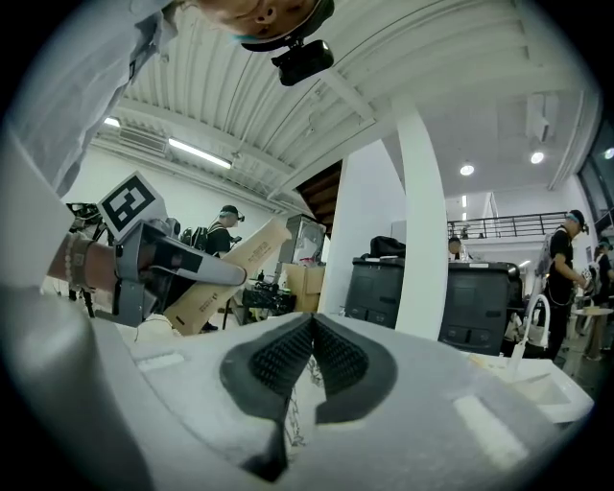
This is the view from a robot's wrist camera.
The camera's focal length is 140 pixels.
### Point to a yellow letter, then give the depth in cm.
I don't see a yellow letter.

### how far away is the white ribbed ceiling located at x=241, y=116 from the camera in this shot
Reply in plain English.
Estimated at 158cm.

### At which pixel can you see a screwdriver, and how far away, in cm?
This image doesn't seem to have a screwdriver in it.

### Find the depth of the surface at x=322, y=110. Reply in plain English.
The depth is 141cm.

